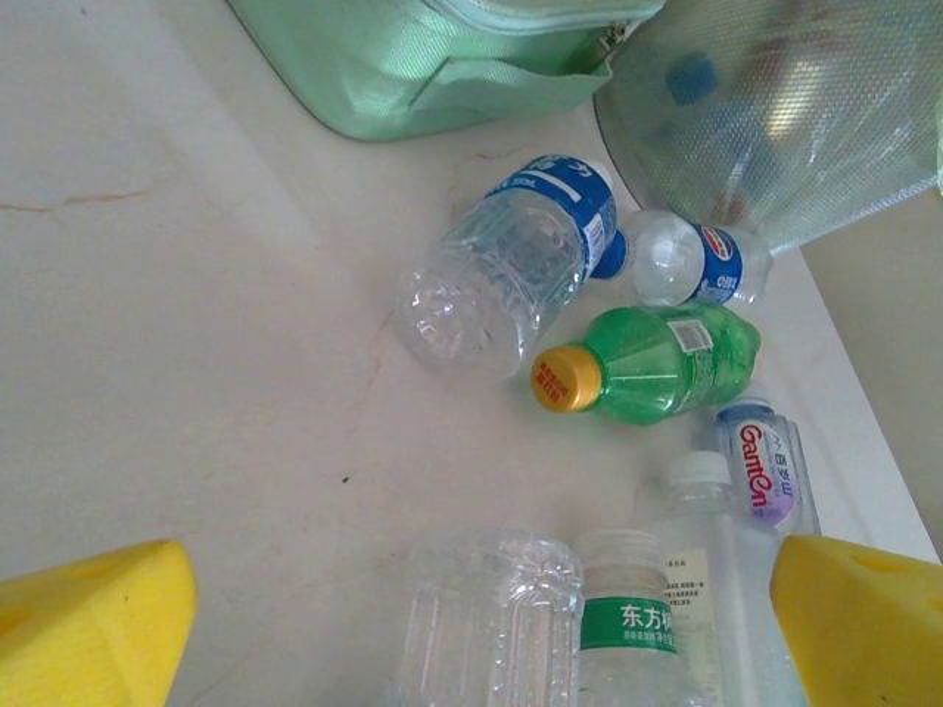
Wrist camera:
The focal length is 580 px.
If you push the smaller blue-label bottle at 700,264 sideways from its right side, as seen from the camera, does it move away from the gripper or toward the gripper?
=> Toward the gripper.
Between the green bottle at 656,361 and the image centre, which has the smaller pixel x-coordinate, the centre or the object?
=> The centre.
